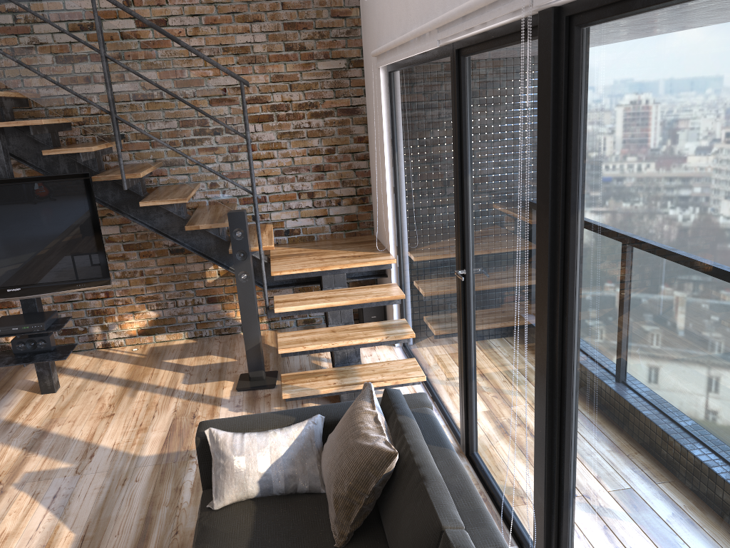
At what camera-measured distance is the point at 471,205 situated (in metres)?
2.89

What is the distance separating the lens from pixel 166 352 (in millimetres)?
5075

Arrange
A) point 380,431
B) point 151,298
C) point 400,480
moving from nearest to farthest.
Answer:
1. point 400,480
2. point 380,431
3. point 151,298

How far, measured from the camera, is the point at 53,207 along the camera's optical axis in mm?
3983

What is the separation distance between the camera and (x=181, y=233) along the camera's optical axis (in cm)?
463

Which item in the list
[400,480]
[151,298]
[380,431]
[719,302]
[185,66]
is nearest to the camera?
[719,302]

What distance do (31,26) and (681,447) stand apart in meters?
3.96

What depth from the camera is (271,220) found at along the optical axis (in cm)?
517

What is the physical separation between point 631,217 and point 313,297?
2.95m

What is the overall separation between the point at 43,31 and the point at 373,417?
307 centimetres

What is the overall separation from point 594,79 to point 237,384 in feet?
10.8

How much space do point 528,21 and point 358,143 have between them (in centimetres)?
317

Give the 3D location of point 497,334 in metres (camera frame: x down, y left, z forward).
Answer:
(0.22, -0.57, 2.72)

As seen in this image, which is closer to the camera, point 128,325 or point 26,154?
point 26,154

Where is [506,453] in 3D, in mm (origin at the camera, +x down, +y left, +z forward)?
(744, -621, 2774)

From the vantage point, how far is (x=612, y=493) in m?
1.85

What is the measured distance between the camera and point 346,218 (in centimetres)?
526

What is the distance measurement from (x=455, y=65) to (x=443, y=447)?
64.8 inches

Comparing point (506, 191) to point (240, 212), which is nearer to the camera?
point (506, 191)

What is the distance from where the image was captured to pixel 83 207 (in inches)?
158

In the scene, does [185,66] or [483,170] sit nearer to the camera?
[483,170]

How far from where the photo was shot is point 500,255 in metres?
2.59

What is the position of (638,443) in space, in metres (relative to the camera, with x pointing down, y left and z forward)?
(0.43, -0.73, 1.68)
